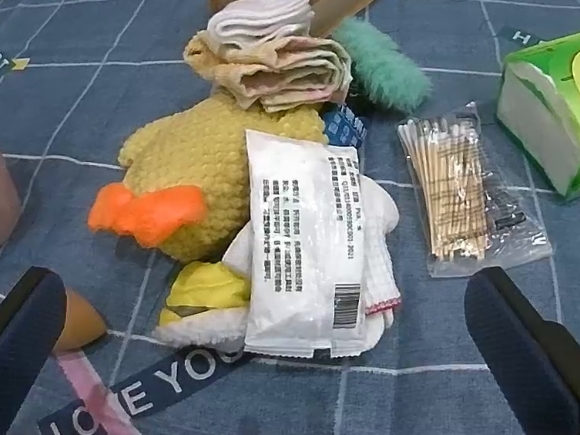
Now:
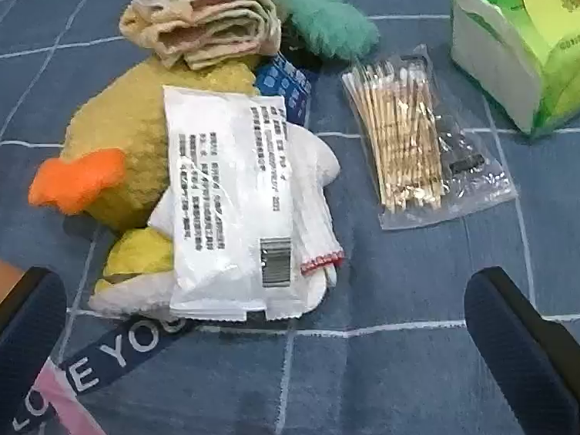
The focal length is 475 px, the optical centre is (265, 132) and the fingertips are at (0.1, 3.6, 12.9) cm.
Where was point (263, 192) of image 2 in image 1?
[340, 241]
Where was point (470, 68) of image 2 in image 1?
[514, 128]
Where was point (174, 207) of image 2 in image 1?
[254, 249]
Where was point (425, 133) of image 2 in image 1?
[474, 189]
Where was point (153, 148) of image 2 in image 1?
[229, 188]
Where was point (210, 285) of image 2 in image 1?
[285, 325]
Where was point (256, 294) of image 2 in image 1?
[325, 334]
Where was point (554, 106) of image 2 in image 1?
out of view
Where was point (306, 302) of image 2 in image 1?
[366, 342]
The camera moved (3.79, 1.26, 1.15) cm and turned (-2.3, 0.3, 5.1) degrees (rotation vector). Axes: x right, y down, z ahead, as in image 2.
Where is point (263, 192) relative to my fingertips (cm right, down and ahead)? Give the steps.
In image 1: (340, 241)
Lens distortion: small
Corrected for the turn = (340, 241) rotated by (2.3, -0.3, -5.1) degrees = (345, 214)
Shift in x = 345 − 263 = 82 px
Pixels from centre = 345 − 265 = 80 px
Depth = (focal length × move right − pixels from centre × move ahead) / shift = (475 × 3.79 − 80 × 1.15) / 82 = (1800.25 − 92) / 82 = 1708.25 / 82 = 20.8 cm
Right of the camera = (x − centre x) × depth / focal length = (263 − 265) × 20.8 / 475 = -0.1 cm
Down from the camera = (y − centre y) × depth / focal length = (192 − 132) × 20.8 / 475 = 2.6 cm
Offset = (right, down, depth) − fingertips = (-0.1, 2.6, 20.8) − (0.1, 3.6, 12.9) = (-0.2, -1.0, 7.9) cm
Is that point where the fingertips would close? no
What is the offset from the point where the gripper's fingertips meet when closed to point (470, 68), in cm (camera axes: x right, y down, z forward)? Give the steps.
In image 1: (514, 128)
Lens distortion: too large to triangulate
Depth by eye ≈ 29.8 cm
Right of the camera ≈ 13.9 cm
Down from the camera ≈ -4.3 cm
Offset = (right, down, depth) − fingertips = (13.9, -4.3, 29.8) − (0.1, 3.6, 12.9) = (13.8, -7.9, 16.9) cm
Is that point where the fingertips would close? no
